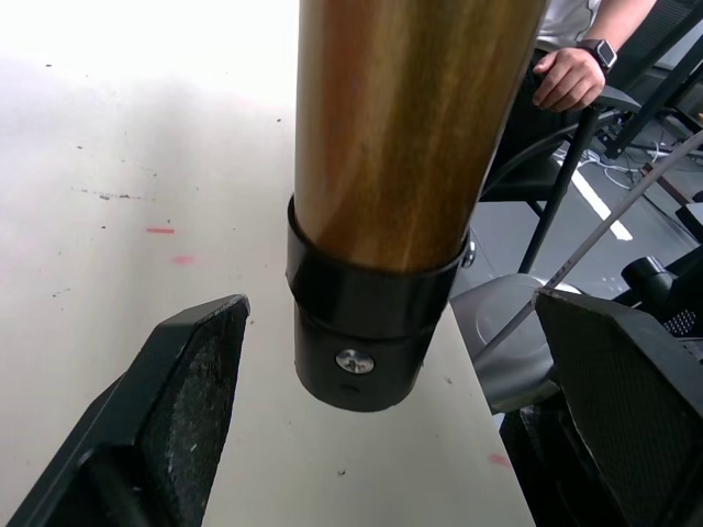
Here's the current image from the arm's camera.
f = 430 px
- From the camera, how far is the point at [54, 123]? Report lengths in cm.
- about 21.2 cm
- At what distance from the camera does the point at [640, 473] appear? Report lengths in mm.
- about 67 mm
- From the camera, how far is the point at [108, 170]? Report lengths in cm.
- about 20.2 cm
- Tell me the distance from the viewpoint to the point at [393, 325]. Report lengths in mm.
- about 83 mm
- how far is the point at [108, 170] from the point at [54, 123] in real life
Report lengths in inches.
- about 1.7 in
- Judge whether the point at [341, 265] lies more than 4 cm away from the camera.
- yes
